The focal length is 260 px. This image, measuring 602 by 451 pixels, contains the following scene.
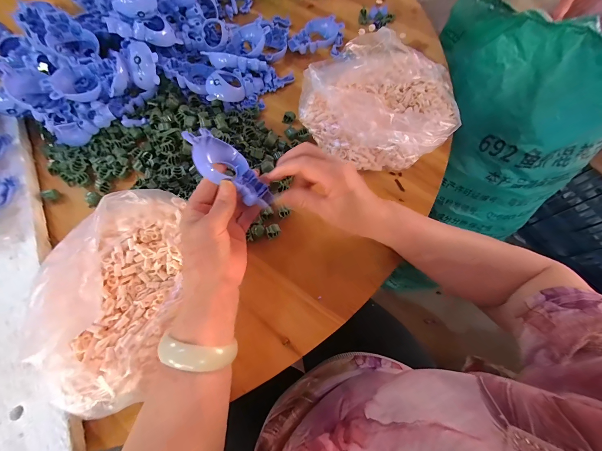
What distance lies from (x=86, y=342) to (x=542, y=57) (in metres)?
0.699

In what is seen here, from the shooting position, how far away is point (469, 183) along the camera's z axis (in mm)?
549

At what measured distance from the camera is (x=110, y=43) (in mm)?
411

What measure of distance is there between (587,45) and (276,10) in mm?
526

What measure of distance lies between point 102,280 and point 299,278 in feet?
0.713

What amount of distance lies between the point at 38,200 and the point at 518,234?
1.519 meters

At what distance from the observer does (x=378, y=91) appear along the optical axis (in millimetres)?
406

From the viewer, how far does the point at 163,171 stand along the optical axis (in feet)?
1.158

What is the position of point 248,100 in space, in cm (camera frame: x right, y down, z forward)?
(-8.7, -20.5, 42.3)

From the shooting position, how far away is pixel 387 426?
222mm

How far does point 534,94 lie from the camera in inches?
15.98

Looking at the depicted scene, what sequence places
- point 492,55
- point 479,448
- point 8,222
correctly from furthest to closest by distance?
point 492,55 > point 8,222 > point 479,448

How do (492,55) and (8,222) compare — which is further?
(492,55)

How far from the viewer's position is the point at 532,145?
1.479 ft

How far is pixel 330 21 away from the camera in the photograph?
0.477 metres

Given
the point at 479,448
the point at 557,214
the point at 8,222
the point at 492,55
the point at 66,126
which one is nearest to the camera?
the point at 479,448

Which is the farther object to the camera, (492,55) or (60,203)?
(492,55)

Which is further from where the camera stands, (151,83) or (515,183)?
(515,183)

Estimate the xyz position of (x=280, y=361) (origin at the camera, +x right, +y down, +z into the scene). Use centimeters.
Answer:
(-2.3, 15.6, 29.4)

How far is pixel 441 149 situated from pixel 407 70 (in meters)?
0.127

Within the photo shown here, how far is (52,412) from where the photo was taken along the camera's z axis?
0.251 m

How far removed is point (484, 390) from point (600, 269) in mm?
1281

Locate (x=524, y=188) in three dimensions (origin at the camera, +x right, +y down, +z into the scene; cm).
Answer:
(44.9, -7.4, 51.8)
